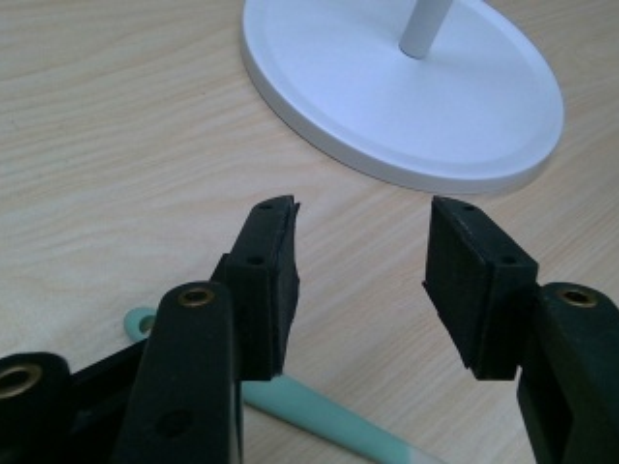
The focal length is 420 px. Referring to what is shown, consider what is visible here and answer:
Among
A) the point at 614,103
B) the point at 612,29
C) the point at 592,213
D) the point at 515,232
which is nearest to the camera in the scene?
the point at 515,232

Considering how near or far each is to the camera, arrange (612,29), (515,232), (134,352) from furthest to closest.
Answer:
(612,29), (515,232), (134,352)

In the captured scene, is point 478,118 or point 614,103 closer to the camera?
point 478,118

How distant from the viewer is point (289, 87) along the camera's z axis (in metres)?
0.215

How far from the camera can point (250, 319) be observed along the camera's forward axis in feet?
0.266

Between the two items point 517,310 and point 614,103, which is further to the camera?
point 614,103

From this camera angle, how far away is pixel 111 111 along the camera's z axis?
0.651 ft

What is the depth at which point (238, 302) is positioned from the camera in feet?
0.263

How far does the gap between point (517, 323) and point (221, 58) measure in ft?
0.690

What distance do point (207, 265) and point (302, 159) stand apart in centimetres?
7.2

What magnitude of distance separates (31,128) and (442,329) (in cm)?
19.4

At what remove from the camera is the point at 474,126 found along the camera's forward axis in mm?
232

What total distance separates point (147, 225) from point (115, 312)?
0.122 ft

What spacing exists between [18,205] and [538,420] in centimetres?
18.3

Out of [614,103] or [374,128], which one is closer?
[374,128]

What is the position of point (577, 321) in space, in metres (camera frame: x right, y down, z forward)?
(0.043, 0.015, 0.065)

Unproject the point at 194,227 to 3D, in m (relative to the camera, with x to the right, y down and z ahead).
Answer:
(-0.047, -0.002, 0.175)

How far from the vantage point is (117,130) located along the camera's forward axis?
0.193 meters

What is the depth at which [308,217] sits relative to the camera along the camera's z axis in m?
0.189

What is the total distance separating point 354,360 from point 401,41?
0.195 meters

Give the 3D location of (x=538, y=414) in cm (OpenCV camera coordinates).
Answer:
(3.9, 3.1, 6.9)

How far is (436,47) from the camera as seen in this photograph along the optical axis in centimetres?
26.5

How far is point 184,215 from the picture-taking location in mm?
177
